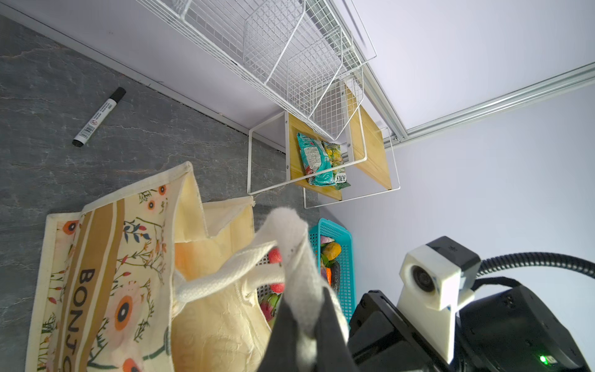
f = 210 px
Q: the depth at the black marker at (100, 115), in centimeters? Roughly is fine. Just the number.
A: 38
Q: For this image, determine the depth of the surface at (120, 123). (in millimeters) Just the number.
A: 408
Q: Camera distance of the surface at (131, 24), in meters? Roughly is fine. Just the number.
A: 0.38
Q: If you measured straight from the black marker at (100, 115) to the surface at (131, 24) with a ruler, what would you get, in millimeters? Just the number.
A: 165
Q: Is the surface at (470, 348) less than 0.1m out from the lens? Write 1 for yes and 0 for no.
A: 0
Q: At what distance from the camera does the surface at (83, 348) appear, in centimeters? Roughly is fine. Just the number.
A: 21
